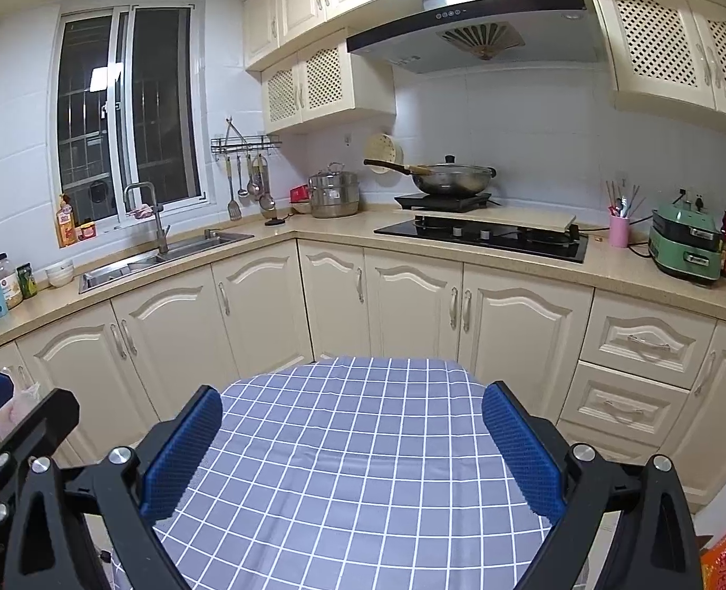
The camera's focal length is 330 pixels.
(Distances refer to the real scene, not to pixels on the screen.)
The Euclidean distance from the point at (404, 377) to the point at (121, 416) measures 117.5 cm.
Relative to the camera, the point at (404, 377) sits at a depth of 52.5 cm.
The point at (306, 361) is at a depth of 167.5 cm.
